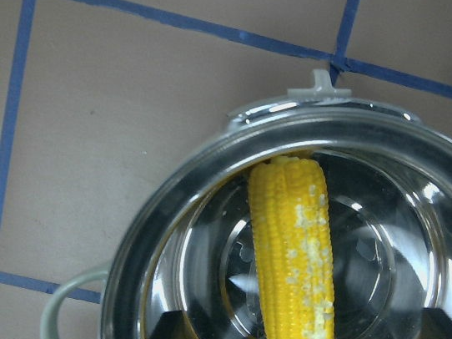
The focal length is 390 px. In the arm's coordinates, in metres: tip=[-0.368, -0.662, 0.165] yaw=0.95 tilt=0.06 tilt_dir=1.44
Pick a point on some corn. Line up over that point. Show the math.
Corn: at (288, 196)
Spot straight below the gripper: (284, 263)
Offset right in the image: about 0.003 m
Offset up in the image: about 0.040 m
Image right, in the arm's axes = (cos(yaw), sin(yaw)) = (cos(0.95), sin(0.95)) = (0.582, 0.813)
Image up, in the arm's axes = (-sin(yaw), cos(yaw)) = (-0.813, 0.582)
Move = offset right * image right + offset up * image up = 0.003 * (0.582, 0.813) + 0.040 * (-0.813, 0.582) = (-0.031, 0.026) m
New position = tip + move = (-0.368, -0.662) + (-0.031, 0.026) = (-0.399, -0.636) m
Length of the move = sqrt((-0.031)^2 + 0.026^2) = 0.040 m
Already lined up (within 0.02 m)? 0.040 >= 0.02, so no
